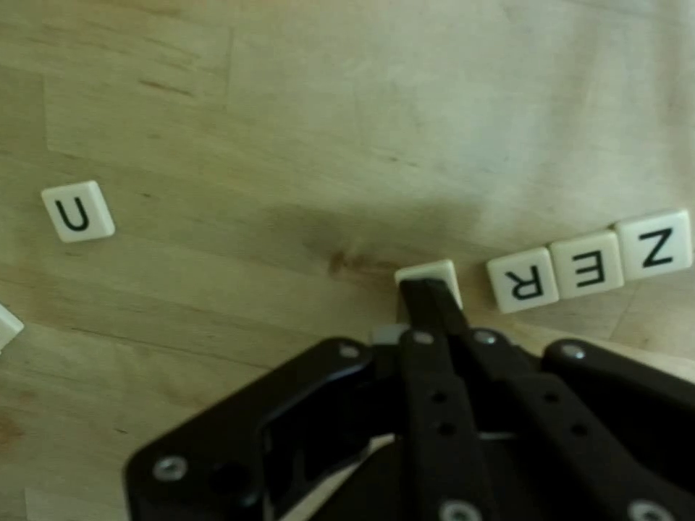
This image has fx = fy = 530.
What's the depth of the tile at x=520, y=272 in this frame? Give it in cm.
16.6 cm.
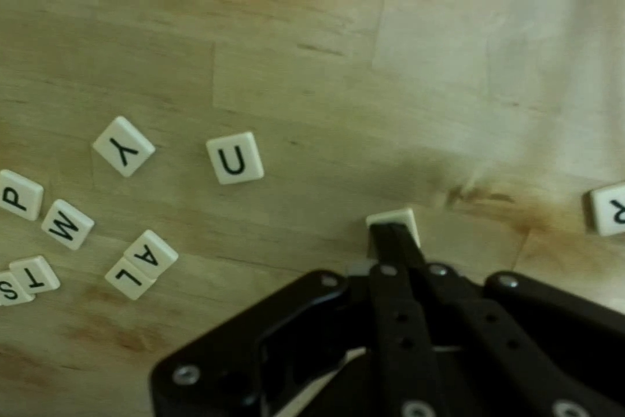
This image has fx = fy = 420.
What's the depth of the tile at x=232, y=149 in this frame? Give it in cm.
16.5 cm.
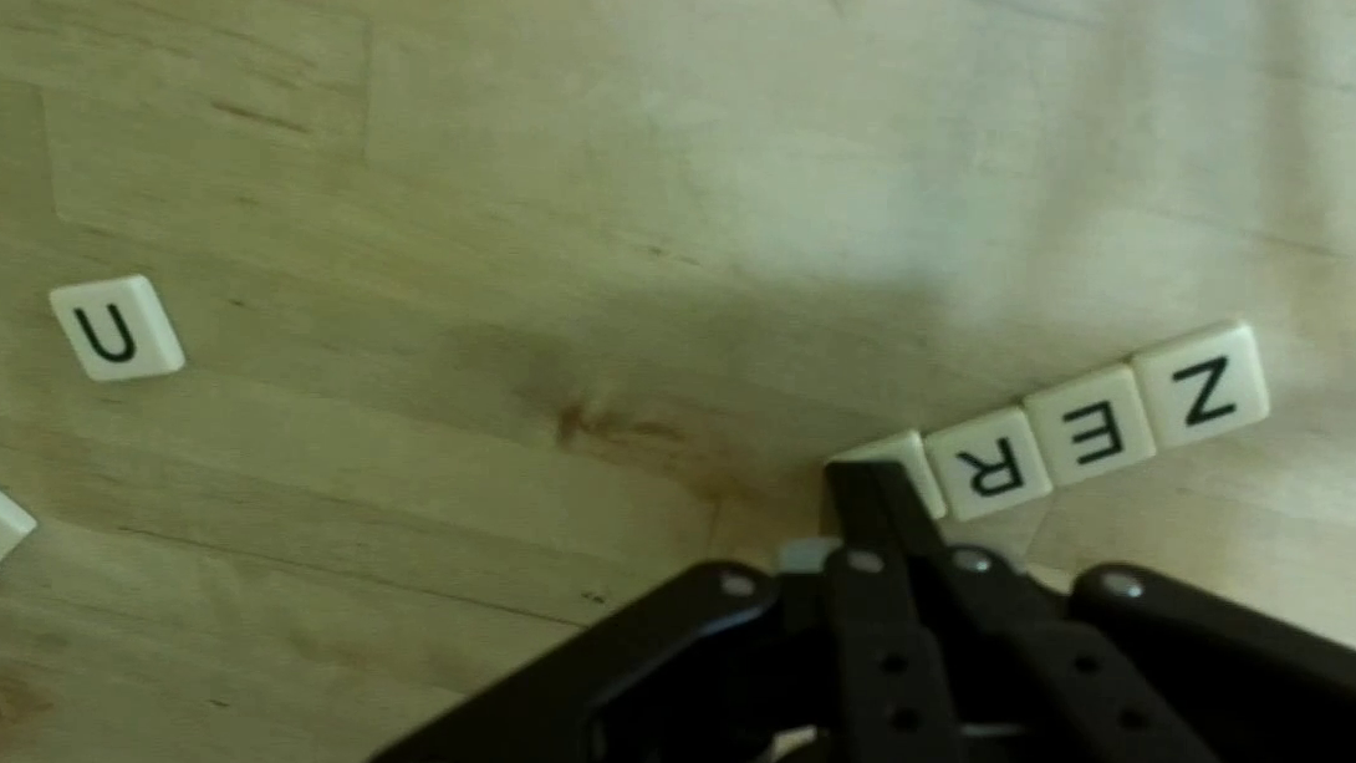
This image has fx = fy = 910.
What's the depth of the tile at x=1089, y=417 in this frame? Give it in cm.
16.4 cm.
